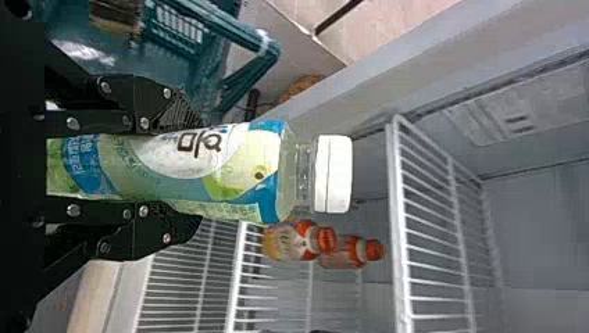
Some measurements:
Give the depth of the point at (216, 136) relative to the camera. Report lengths in cm. Digits only.
14.5
How far off is the point at (411, 106) from whoever took this picture (cm)? Digits only.
36.7
What is the true 3D distance from the point at (411, 106) to the point at (573, 289) (cm)? Digits only.
38.6
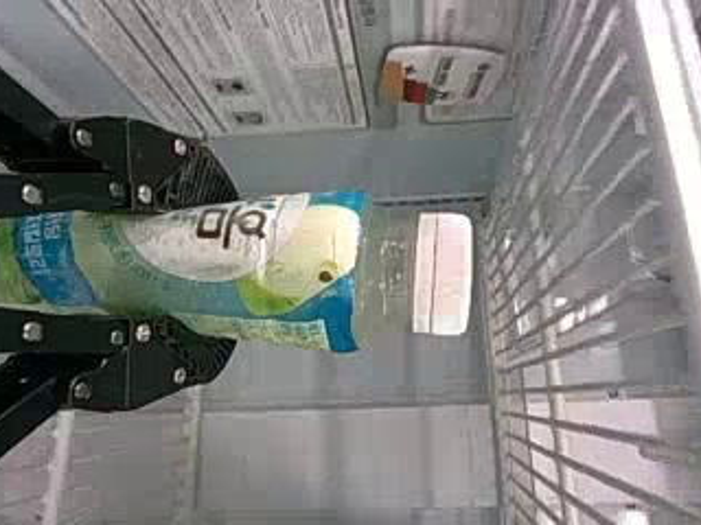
Give the depth of the point at (364, 75) relative to the camera. Report lengths in cm. Digits only.
28.2
How far off is the point at (36, 31) from whoever took this picture (cm)? Digits only.
25.5
What is the true 3D distance from the point at (364, 75) to the point at (36, 31) (cm)? Digits only.
17.2
